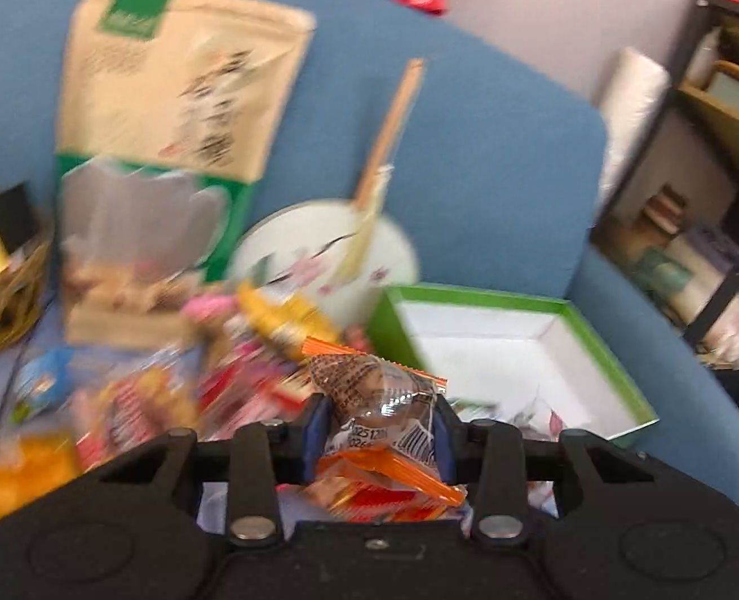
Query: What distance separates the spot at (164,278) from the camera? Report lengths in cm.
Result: 28.8 centimeters
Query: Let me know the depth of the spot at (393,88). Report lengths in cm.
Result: 35.4 centimeters
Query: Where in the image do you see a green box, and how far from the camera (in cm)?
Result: (512,309), 47.7 centimeters
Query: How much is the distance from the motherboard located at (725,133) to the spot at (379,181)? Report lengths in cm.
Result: motherboard not found
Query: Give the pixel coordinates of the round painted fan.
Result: (326,258)
